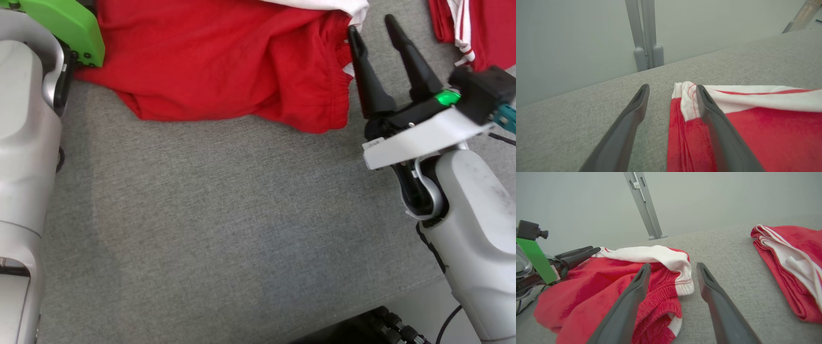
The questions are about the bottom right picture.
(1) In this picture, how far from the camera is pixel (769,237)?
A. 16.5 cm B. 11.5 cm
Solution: A
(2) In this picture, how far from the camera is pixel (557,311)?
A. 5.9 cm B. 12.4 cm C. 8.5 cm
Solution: B
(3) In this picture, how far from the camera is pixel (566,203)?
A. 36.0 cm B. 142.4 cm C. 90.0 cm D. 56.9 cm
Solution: D
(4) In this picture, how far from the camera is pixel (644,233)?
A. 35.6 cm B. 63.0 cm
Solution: B
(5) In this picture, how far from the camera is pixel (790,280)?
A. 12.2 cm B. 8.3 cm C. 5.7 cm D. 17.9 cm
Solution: A
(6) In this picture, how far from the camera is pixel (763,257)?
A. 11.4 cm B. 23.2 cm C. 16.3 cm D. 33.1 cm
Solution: C
